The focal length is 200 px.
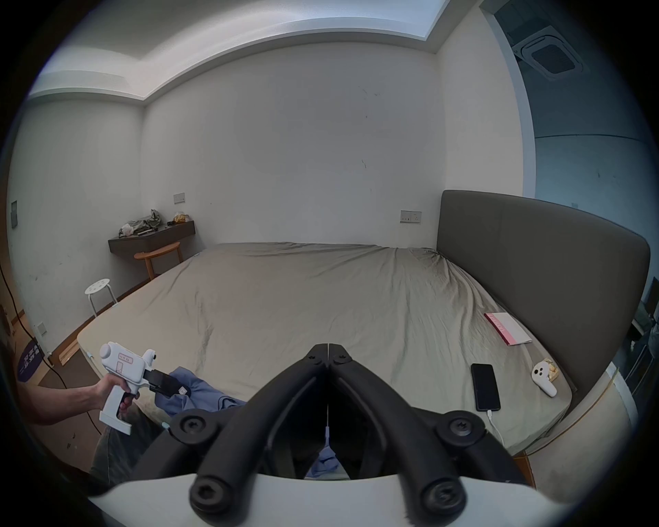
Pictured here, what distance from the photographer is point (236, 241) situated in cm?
166.3

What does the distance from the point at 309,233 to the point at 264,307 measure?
3.084 ft

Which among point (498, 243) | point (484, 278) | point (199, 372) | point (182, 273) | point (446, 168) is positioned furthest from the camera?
point (446, 168)

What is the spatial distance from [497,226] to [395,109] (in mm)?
1153

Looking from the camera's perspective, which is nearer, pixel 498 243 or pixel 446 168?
pixel 498 243

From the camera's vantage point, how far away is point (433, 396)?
0.366m

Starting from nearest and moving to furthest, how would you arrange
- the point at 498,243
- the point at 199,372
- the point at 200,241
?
the point at 199,372
the point at 498,243
the point at 200,241

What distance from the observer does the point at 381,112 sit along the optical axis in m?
1.175

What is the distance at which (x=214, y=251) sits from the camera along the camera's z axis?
1.432 m

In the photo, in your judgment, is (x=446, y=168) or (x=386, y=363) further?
(x=446, y=168)

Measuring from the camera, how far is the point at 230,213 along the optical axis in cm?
156.9

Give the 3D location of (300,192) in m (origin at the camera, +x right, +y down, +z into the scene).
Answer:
(-0.231, -0.561, 1.467)

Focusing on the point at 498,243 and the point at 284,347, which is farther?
the point at 498,243

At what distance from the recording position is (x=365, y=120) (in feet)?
3.990

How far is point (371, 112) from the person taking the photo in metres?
1.184

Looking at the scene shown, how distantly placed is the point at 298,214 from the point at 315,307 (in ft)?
3.223

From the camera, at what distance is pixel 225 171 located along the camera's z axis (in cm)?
143.4

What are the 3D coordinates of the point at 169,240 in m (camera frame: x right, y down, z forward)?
(-1.395, -0.202, 1.312)

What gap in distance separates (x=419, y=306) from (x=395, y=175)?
1.058 m

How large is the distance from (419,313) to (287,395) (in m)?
0.748

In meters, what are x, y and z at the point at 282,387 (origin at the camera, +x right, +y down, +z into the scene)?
(-0.019, 0.049, 0.066)

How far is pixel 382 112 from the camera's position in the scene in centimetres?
117.5

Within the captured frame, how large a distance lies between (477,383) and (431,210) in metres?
1.363
